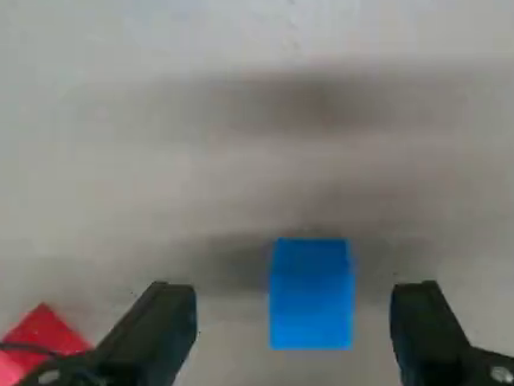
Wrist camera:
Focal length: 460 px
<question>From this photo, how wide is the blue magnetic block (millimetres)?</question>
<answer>35 mm</answer>
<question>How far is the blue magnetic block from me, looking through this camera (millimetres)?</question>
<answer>191 mm</answer>
